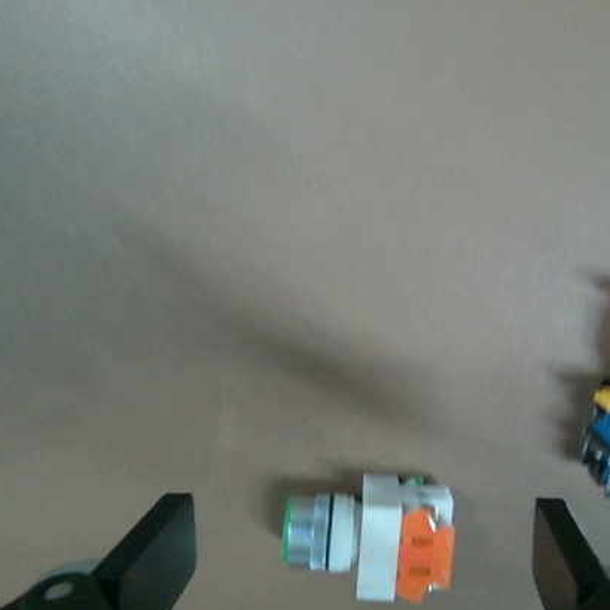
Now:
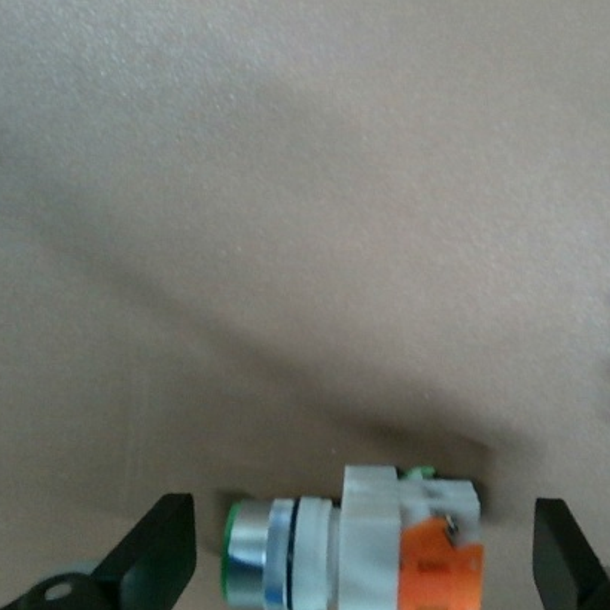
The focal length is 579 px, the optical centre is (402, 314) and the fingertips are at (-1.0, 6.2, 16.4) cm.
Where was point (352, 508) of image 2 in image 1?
[369, 502]
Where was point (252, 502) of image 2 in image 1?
[301, 496]
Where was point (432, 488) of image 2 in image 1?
[422, 491]
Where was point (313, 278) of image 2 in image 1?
[349, 342]
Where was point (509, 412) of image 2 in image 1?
[477, 438]
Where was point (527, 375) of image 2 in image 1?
[489, 415]
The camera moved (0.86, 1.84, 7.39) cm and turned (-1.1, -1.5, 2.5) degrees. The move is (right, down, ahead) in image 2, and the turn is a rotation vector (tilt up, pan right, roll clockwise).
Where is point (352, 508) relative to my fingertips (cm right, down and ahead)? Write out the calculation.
Same point in image 1: (369, 502)
Lens distortion: small
Corrected for the turn = (369, 502) rotated by (1.1, 1.5, -2.5) degrees = (392, 491)
Shift in x = 392 - 352 = 40 px
Pixels from centre = 392 - 402 = -10 px
Depth = (focal length * move right - pixels from centre * move ahead) / shift = (579 * 0.86 - (-10) * 7.39) / 40 = (497.94 - (-73.9)) / 40 = 571.84 / 40 = 14.3 cm
Right of the camera = (x - centre x) * depth / focal length = (352 - 402) * 14.3 / 579 = -1.2 cm
Down from the camera = (y - centre y) * depth / focal length = (508 - 314) * 14.3 / 579 = 4.8 cm
From the fingertips = (right, down, depth) - fingertips = (-1.2, 4.8, 14.3) - (-1.0, 6.2, 16.4) = (-0.2, -1.4, -2.1) cm
Between the fingers? maybe
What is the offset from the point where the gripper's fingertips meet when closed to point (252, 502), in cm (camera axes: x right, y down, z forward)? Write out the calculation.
Same point in image 1: (301, 496)
Lens distortion: small
Corrected for the turn = (301, 496) rotated by (1.1, 1.5, -2.5) degrees = (325, 487)
Shift in x = 325 - 252 = 73 px
Pixels from centre = 325 - 402 = -77 px
Depth = (focal length * move right - pixels from centre * move ahead) / shift = (579 * 0.86 - (-77) * 7.39) / 73 = (497.94 - (-569.03)) / 73 = 1066.97 / 73 = 14.6 cm
Right of the camera = (x - centre x) * depth / focal length = (252 - 402) * 14.6 / 579 = -3.8 cm
Down from the camera = (y - centre y) * depth / focal length = (502 - 314) * 14.6 / 579 = 4.7 cm
From the fingertips = (right, down, depth) - fingertips = (-3.8, 4.7, 14.6) - (-1.0, 6.2, 16.4) = (-2.8, -1.5, -1.8) cm
Between the fingers? maybe
